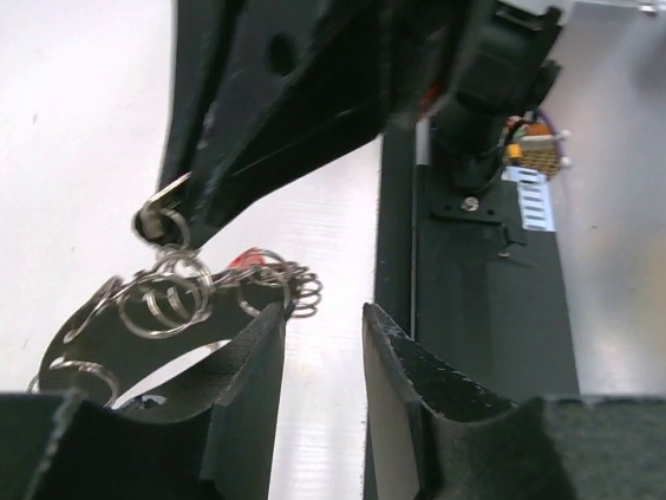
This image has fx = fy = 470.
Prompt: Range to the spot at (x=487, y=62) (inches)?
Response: approximately 13.8 inches

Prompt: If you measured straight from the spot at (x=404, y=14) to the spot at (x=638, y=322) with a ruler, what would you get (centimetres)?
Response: approximately 39.2 centimetres

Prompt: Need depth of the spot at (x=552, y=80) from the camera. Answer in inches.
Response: approximately 14.3 inches

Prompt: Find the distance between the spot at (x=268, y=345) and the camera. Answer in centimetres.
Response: approximately 10.6 centimetres

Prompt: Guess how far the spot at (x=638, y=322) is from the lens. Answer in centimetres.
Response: approximately 39.2 centimetres

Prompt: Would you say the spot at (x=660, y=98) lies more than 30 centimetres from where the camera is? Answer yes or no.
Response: yes

